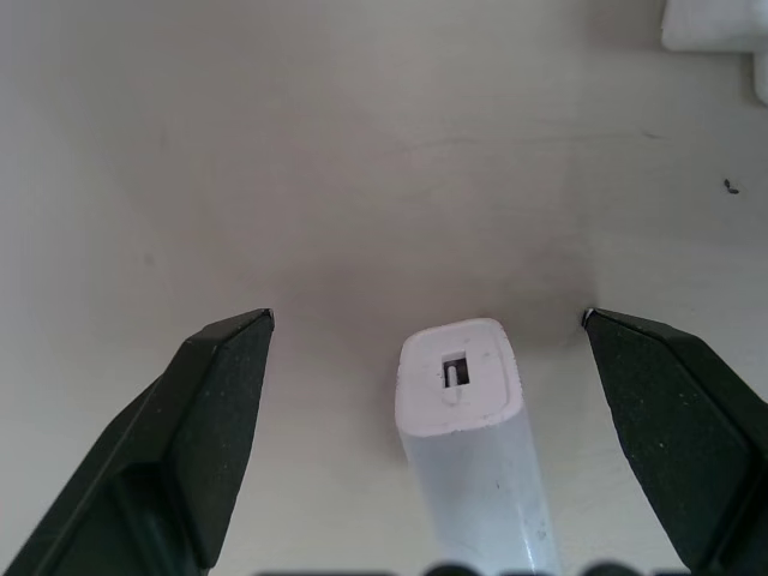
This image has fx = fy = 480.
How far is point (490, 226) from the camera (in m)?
0.102
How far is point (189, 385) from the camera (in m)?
0.067
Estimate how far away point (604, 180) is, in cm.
9.6
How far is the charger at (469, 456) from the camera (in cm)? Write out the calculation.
Real size ~ 2.3 cm
Opposite edges: (413, 468), (533, 443)
Size in pixels = sqrt((533 - 413)**2 + (468 - 443)**2) = 123 px
Depth = focal length * real size / size in pixels = 480 * 2.3 / 123 = 9.0 cm
